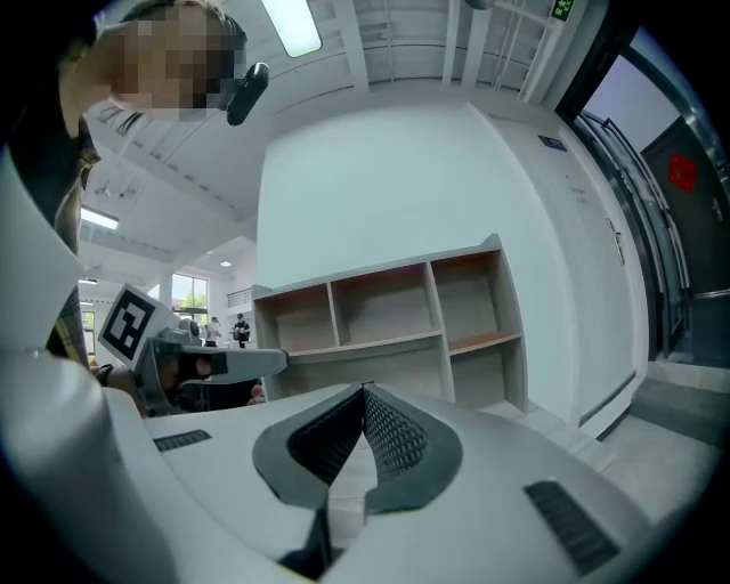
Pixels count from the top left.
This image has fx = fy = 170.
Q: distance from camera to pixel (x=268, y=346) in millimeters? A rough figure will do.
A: about 614 millimeters
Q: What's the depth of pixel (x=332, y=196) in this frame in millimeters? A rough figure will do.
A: about 705 millimeters
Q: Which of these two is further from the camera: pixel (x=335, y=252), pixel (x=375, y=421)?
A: pixel (x=335, y=252)
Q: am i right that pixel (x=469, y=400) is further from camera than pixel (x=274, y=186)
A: no
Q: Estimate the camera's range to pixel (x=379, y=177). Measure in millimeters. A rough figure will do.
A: about 681 millimeters
